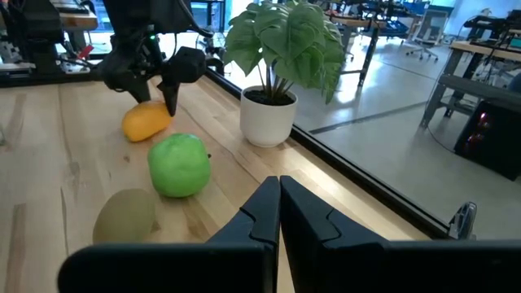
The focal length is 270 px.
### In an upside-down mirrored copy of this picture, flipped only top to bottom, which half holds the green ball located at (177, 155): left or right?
left

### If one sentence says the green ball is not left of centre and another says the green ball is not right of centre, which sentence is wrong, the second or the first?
the first

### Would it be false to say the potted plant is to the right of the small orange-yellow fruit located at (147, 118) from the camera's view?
no

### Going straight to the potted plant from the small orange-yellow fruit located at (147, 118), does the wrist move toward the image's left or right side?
right

